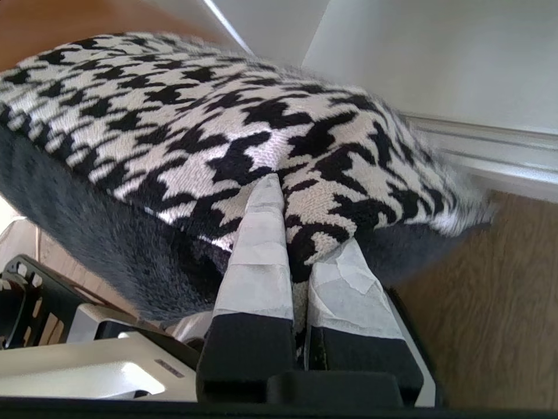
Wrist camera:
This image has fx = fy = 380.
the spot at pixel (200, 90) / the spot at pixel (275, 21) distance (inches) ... 27.0
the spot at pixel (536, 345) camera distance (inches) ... 26.2
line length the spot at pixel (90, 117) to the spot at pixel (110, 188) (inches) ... 2.4
